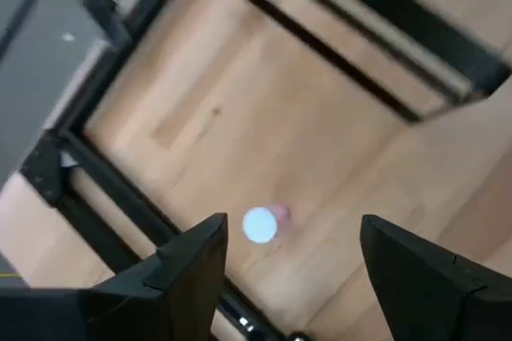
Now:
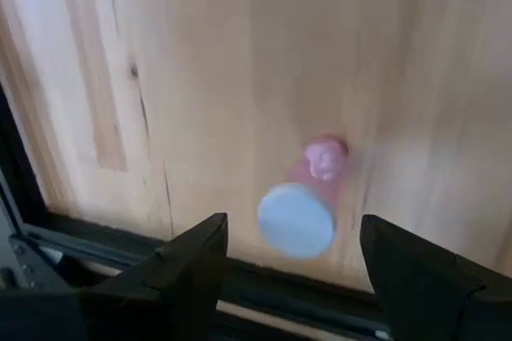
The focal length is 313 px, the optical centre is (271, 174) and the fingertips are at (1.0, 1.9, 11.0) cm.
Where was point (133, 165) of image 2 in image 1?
[173, 150]
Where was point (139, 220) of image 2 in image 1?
[146, 180]
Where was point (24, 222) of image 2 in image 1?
[68, 129]
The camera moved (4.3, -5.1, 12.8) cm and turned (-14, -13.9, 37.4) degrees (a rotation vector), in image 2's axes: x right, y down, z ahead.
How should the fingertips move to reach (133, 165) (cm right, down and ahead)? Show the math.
Match in image 1: (173, 150)
Lens distortion: small
Without the rotation = (173, 150) rotated by (14, 13.9, -37.4) degrees = (227, 119)
Disparity in x = 227 − 133 = 94 px
Pixels from centre = 227 − 271 = -44 px
Depth = (focal length × move right − pixels from centre × move ahead) ÷ disparity = (313 × 4.3 − (-44) × 12.8) ÷ 94 = (1345.9 − (-563.2)) ÷ 94 = 1909.1 ÷ 94 = 20.3 cm
Right of the camera = (x − centre x) × depth ÷ focal length = (133 − 271) × 20.3 ÷ 313 = -9.0 cm
Down from the camera = (y − centre y) × depth ÷ focal length = (165 − 174) × 20.3 ÷ 313 = -0.6 cm
Offset = (right, down, depth) − fingertips = (-9.0, -0.6, 20.3) − (1.0, 1.9, 11.0) = (-10.0, -2.5, 9.3) cm
If I closed now, would that point be between the fingertips? no
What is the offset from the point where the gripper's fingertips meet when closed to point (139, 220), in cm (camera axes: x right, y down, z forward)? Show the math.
Match in image 1: (146, 180)
Lens distortion: small
Without the rotation = (146, 180) rotated by (14, 13.9, -37.4) degrees = (227, 157)
Disparity in x = 227 − 139 = 88 px
Pixels from centre = 227 − 271 = -44 px
Depth = (focal length × move right − pixels from centre × move ahead) ÷ disparity = (313 × 4.3 − (-44) × 12.8) ÷ 88 = (1345.9 − (-563.2)) ÷ 88 = 1909.1 ÷ 88 = 21.7 cm
Right of the camera = (x − centre x) × depth ÷ focal length = (139 − 271) × 21.7 ÷ 313 = -9.2 cm
Down from the camera = (y − centre y) × depth ÷ focal length = (220 − 174) × 21.7 ÷ 313 = 3.2 cm
Offset = (right, down, depth) − fingertips = (-9.2, 3.2, 21.7) − (1.0, 1.9, 11.0) = (-10.2, 1.3, 10.7) cm
If I closed now, would that point be between the fingertips? no
